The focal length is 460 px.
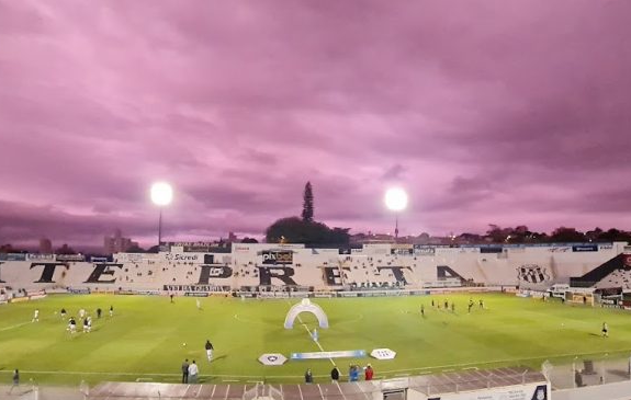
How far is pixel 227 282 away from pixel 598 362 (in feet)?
190

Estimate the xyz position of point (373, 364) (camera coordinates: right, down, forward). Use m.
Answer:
(3.08, 8.81, 23.34)

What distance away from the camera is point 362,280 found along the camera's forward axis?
245 feet

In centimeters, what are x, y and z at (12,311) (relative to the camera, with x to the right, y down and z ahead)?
(-2908, 1098, 4321)

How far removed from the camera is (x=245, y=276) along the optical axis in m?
74.5

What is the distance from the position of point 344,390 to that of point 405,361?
10801 millimetres

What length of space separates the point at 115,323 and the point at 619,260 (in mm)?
81071

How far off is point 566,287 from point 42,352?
60.6 meters

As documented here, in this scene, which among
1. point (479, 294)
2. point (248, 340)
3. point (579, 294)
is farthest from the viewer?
point (479, 294)

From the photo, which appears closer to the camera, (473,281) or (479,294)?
(479,294)

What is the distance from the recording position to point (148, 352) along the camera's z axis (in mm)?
26090

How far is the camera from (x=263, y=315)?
4202cm

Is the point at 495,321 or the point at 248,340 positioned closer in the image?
the point at 248,340

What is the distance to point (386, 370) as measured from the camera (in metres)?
21.8

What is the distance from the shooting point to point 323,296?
207ft

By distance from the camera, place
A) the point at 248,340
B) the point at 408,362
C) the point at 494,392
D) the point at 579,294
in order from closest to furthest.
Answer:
the point at 494,392
the point at 408,362
the point at 248,340
the point at 579,294

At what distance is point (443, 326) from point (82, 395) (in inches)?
1046

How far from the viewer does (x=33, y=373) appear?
21184mm

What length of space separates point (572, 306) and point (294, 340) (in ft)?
113

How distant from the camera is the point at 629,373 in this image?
19.1 m

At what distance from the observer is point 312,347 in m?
27.4

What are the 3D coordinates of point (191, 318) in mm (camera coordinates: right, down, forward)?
(-10996, 10713, 39722)

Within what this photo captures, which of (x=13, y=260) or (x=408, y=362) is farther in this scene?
(x=13, y=260)
